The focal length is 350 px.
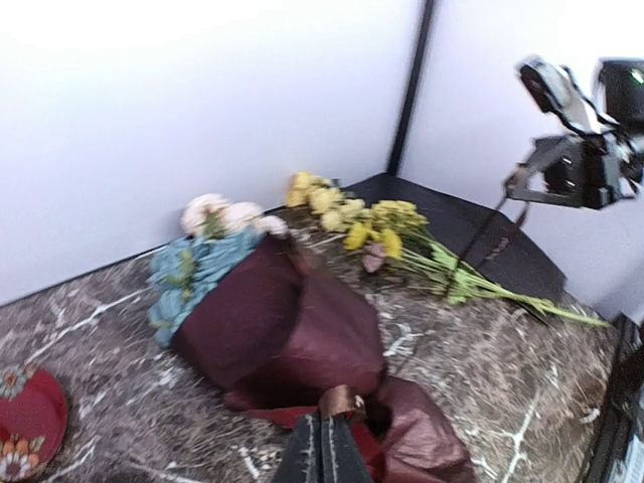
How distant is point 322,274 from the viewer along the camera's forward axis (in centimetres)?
36.6

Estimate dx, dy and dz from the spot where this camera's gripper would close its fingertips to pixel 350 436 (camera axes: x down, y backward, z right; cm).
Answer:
(-0.7, 1.7, 0.7)

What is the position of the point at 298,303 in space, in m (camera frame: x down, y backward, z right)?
(0.059, -0.332, -0.014)

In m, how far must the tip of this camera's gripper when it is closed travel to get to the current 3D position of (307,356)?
0.201

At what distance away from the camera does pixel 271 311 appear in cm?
33.5

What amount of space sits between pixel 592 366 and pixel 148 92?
857 mm

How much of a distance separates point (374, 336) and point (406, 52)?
729 millimetres

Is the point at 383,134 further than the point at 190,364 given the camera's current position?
Yes

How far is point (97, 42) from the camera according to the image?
34.7 cm

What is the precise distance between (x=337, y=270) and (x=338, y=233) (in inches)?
4.36

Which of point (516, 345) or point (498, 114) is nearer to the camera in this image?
point (516, 345)

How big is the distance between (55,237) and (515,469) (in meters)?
0.724

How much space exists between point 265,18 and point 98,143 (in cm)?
33.7

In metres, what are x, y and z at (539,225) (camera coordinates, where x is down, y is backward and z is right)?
(-0.040, -0.691, 0.532)

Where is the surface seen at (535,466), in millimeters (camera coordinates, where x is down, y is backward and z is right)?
(281, -307, 280)

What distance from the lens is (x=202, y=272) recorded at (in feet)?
1.290

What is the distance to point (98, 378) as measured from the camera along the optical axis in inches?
13.67

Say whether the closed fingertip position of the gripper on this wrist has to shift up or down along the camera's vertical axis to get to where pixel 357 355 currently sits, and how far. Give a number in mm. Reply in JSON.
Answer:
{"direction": "down", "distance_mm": 53}

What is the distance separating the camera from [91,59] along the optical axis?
0.354 meters

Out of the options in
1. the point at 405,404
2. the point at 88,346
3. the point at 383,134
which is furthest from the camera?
the point at 383,134

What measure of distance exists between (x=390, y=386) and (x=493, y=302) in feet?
1.119

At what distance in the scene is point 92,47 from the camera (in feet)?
1.137

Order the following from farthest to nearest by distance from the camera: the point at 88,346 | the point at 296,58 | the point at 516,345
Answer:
the point at 296,58 → the point at 516,345 → the point at 88,346

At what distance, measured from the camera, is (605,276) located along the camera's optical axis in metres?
0.586

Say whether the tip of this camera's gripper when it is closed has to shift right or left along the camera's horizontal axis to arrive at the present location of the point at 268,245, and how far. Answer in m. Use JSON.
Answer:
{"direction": "left", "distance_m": 0.053}

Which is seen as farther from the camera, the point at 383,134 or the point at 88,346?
the point at 383,134

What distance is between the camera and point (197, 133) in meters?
0.534
